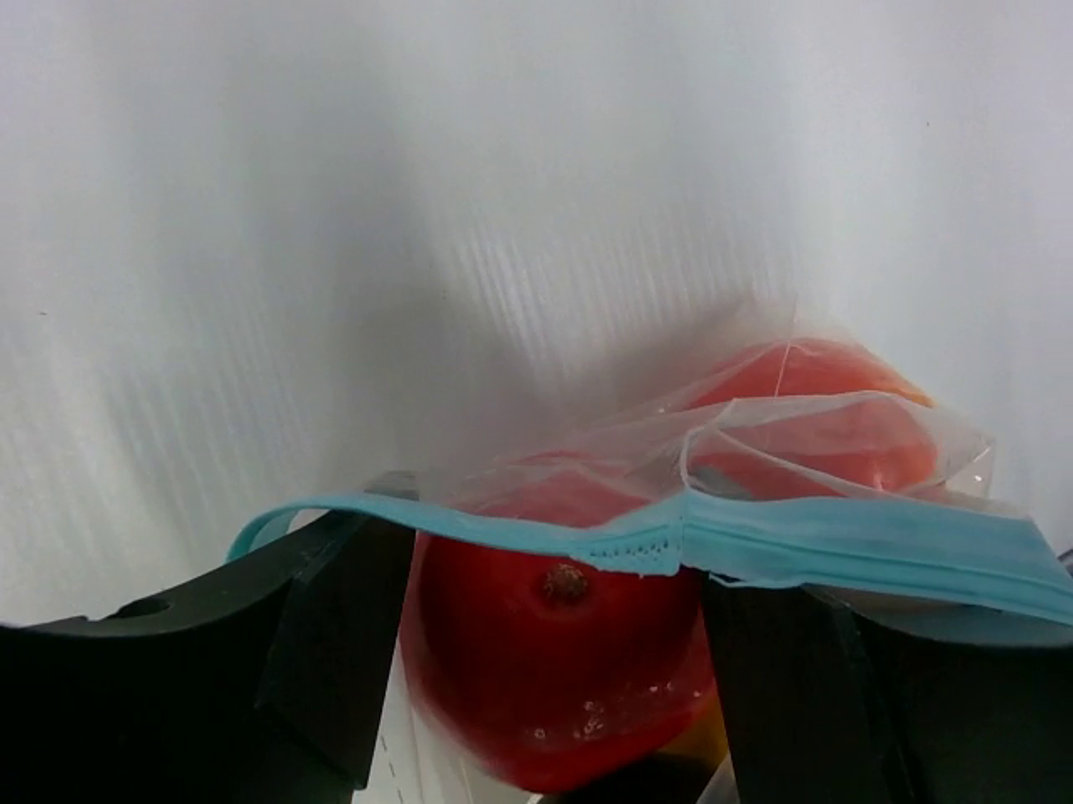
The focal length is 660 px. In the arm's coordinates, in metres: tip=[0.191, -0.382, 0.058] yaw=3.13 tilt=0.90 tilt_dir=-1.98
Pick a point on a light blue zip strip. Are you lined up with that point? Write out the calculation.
Light blue zip strip: at (874, 545)
Where the gripper would land if lowered vertically: (499, 467)
Gap right in the picture: about 0.014 m
Gap up in the picture: about 0.003 m
Picture right, in the arm's axes = (cos(yaw), sin(yaw)) = (cos(3.13), sin(3.13)) = (-1.000, 0.012)
Picture up, in the arm's axes = (-sin(yaw), cos(yaw)) = (-0.012, -1.000)
Move = gap right * picture right + gap up * picture up = 0.014 * (-1.000, 0.012) + 0.003 * (-0.012, -1.000) = (-0.014, -0.003) m
New position = tip + move = (0.191, -0.382) + (-0.014, -0.003) = (0.177, -0.385) m
Length of the move = sqrt((-0.014)^2 + (-0.003)^2) = 0.014 m
Lined up (within 0.02 m)? 0.014 < 0.02, so yes
